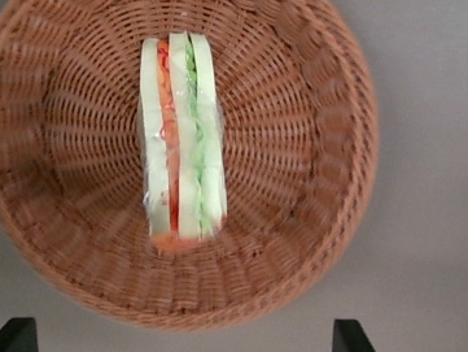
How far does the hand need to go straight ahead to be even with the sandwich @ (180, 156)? 15.5 cm
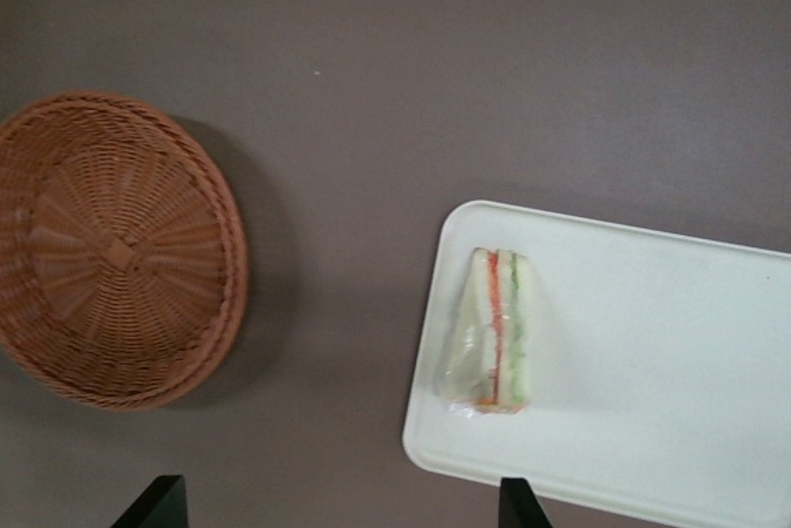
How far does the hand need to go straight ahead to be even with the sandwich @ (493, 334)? 32.9 cm
